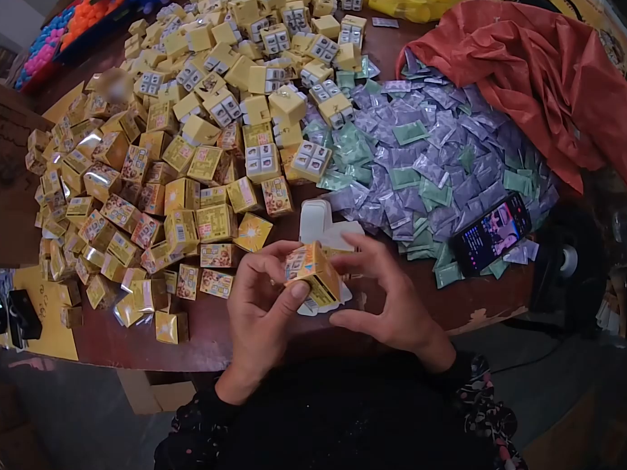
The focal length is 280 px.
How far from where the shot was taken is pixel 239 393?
0.877 feet

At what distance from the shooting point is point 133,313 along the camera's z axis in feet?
1.24

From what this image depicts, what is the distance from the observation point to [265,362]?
250 mm

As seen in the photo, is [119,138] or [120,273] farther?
[120,273]

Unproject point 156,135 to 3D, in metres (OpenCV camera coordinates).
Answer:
(-0.246, -0.162, 0.370)

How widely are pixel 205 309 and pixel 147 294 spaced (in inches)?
4.20

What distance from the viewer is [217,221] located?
0.36 m

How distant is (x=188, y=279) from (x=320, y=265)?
0.737ft

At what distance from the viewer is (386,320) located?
273mm

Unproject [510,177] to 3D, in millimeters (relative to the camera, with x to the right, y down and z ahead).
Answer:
(333, -102, 375)

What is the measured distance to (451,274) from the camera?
1.294 feet

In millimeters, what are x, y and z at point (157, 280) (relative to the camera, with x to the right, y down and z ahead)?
(-234, 66, 366)

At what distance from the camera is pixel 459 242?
38.8cm

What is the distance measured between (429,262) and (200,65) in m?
0.48

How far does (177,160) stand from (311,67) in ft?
0.86

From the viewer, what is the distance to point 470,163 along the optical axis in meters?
0.38

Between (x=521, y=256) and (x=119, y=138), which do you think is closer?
(x=119, y=138)

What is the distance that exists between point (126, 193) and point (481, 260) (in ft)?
1.86

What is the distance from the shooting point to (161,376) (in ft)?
2.76

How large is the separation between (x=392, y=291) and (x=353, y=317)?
5.0cm
